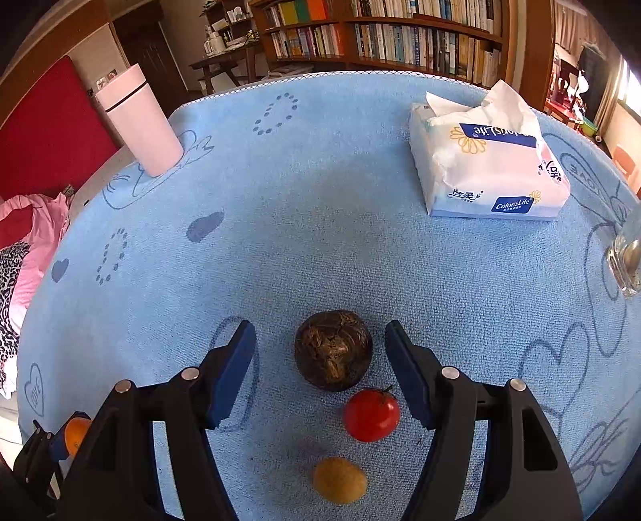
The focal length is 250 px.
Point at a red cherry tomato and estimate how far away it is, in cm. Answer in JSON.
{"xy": [372, 414], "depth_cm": 9.2}
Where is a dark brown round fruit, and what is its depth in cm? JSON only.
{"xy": [333, 350], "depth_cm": 10.8}
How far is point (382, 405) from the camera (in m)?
0.093
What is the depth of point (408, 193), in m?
0.171
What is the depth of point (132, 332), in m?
0.155
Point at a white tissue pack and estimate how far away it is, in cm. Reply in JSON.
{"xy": [487, 160], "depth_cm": 11.9}
